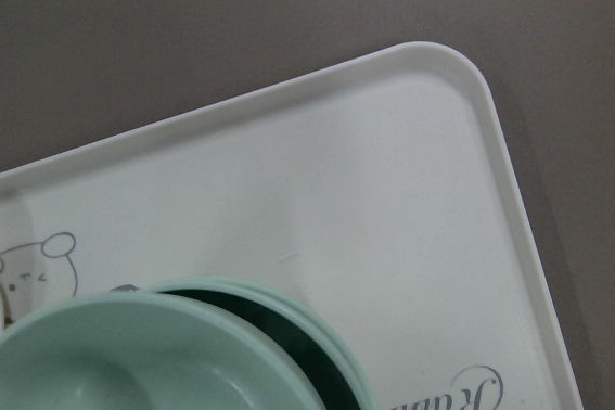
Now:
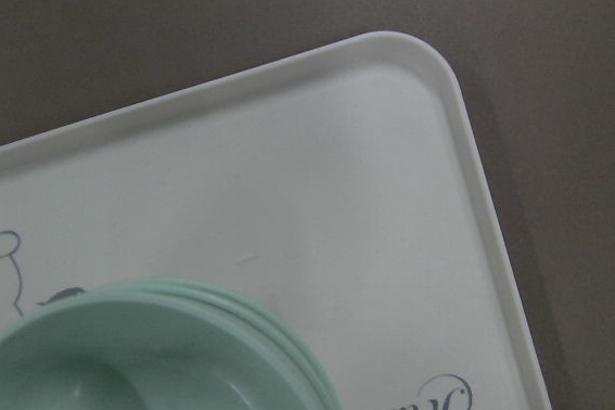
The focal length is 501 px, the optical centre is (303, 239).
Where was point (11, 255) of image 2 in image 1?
[67, 255]
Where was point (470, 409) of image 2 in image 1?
[501, 398]
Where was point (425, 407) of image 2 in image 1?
[458, 396]
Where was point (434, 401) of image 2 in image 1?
[467, 391]
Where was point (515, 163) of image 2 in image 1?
[544, 164]
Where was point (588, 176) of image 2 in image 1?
[614, 176]
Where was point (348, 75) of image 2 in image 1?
[383, 82]
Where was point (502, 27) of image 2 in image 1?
[531, 35]
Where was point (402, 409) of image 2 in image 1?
[437, 398]
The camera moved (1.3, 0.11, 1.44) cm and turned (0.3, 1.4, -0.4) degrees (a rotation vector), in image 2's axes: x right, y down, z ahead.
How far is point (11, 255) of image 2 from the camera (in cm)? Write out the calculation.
Same point in image 1: (67, 255)
Lens distortion: small
Corrected for the turn = (67, 255) rotated by (-0.3, -1.4, 0.4) degrees = (52, 256)
Disparity in x = 52 - 11 = 41 px
Pixels from centre = 52 - 303 = -251 px
Depth = (focal length * move right - pixels from centre * move ahead) / disparity = (501 * 1.3 - (-251) * 1.44) / 41 = (651.3 - (-361.44)) / 41 = 1012.74 / 41 = 24.7 cm
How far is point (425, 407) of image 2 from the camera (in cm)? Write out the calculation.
Same point in image 1: (458, 396)
Lens distortion: small
Corrected for the turn = (458, 396) rotated by (-0.3, -1.4, 0.4) degrees = (444, 399)
Disparity in x = 444 - 425 = 19 px
Pixels from centre = 444 - 303 = 141 px
Depth = (focal length * move right - pixels from centre * move ahead) / disparity = (501 * 1.3 - 141 * 1.44) / 19 = (651.3 - 203.04) / 19 = 448.26 / 19 = 23.6 cm
